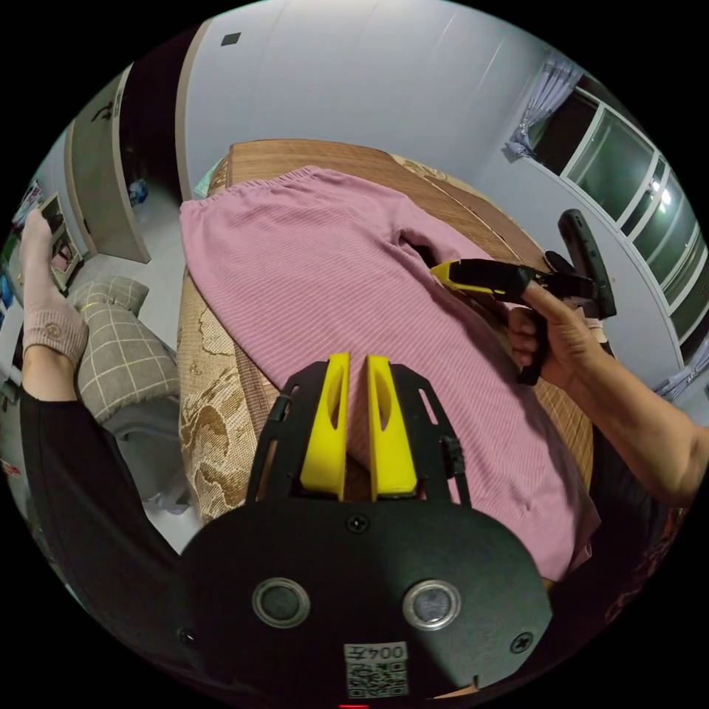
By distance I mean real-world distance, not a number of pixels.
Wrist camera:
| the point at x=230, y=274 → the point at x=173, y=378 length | 19 cm |
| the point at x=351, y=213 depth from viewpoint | 32 cm |
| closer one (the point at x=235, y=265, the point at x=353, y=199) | the point at x=235, y=265 |
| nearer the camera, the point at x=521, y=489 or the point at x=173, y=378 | the point at x=521, y=489 |
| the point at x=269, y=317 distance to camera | 19 cm |
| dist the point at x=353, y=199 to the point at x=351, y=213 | 9 cm |
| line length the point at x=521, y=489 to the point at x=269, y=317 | 35 cm |
